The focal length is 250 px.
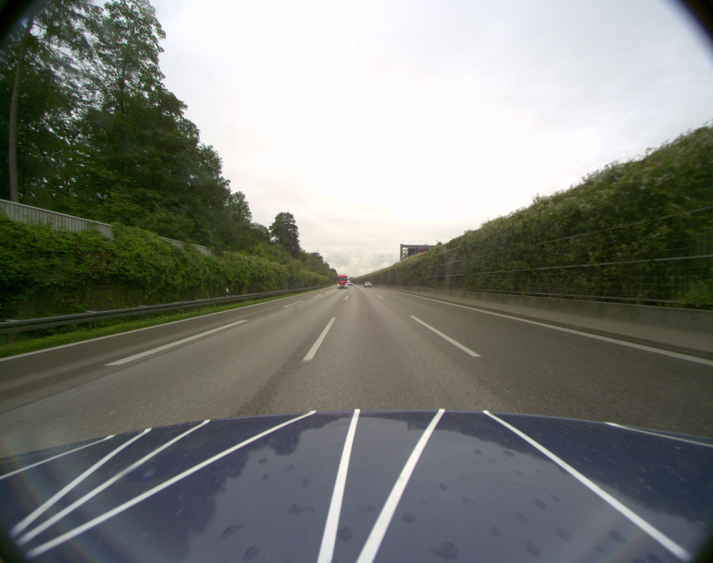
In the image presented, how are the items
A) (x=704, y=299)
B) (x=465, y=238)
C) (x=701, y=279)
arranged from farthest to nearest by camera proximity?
(x=465, y=238) → (x=701, y=279) → (x=704, y=299)

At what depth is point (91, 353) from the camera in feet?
21.7

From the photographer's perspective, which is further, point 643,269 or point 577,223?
point 577,223

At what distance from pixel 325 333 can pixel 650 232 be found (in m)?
9.17

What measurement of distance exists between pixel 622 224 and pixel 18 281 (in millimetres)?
17530

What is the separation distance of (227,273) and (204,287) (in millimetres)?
2251

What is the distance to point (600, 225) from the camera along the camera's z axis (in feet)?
24.8

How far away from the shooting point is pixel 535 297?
1022 centimetres

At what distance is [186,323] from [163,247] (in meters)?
5.00

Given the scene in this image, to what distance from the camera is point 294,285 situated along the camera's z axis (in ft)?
143

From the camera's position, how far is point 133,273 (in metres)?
11.5

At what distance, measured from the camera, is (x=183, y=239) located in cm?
1602

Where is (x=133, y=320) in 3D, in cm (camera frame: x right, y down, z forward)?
(-1077, 174, 1201)

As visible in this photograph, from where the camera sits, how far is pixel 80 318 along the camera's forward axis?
27.9 ft

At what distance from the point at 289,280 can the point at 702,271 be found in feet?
133

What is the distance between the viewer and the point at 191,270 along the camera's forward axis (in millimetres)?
15236

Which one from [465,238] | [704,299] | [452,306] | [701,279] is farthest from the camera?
[465,238]

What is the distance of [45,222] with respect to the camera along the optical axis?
9040mm

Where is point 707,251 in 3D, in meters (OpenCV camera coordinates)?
(7.03, -0.65, 5.04)

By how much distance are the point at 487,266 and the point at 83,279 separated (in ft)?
61.2

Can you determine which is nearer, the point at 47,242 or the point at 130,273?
the point at 47,242

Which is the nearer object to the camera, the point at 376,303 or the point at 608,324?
the point at 608,324

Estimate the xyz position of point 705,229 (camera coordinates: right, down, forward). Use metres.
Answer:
(7.52, -1.19, 5.41)
